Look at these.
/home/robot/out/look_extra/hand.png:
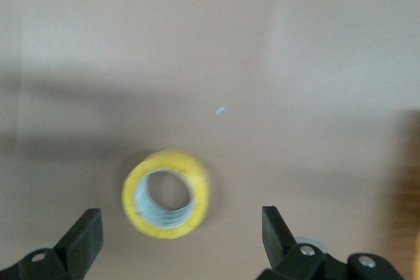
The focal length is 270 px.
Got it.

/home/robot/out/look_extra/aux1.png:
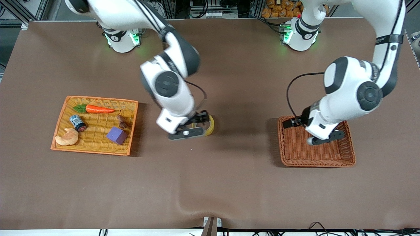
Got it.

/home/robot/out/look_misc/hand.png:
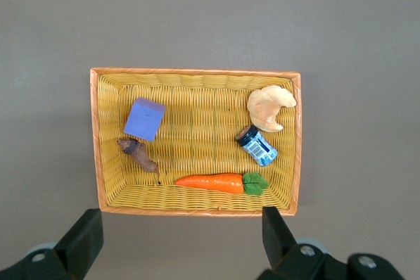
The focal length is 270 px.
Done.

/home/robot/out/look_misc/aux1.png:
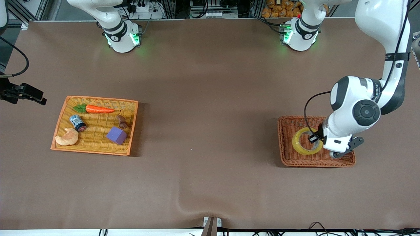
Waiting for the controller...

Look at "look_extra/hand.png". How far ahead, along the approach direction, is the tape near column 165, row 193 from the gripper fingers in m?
0.23

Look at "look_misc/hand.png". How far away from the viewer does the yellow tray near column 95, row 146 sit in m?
0.51

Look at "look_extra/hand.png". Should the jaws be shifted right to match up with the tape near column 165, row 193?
No.

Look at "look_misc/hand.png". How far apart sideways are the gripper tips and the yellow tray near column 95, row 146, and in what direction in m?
0.19 left

